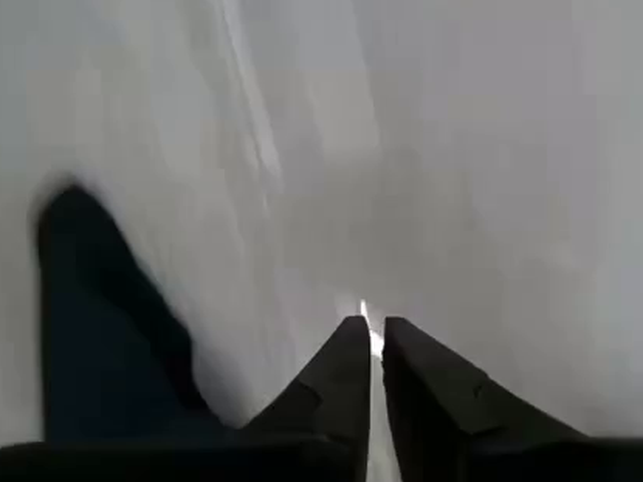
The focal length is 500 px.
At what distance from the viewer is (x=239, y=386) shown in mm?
215

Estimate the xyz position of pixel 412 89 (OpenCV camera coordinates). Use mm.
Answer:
(36, -60, 198)

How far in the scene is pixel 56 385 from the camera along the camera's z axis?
20.9 cm

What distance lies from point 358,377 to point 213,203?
146mm

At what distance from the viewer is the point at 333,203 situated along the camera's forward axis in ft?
0.670

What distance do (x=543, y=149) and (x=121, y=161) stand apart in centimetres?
17.1

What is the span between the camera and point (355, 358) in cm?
8.1

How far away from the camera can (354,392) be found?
0.228 feet

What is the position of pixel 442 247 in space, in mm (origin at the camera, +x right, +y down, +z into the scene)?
(49, 3, 203)

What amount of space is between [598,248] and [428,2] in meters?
0.119

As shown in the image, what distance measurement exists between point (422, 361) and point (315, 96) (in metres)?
0.144

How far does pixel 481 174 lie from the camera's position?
0.199m

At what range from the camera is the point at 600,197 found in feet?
0.645

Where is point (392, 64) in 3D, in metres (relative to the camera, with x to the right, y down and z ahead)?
(0.028, -0.069, 0.197)

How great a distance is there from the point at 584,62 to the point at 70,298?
224mm

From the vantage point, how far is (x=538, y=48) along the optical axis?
192mm

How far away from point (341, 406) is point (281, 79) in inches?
6.36

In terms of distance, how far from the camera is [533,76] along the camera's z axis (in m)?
0.194
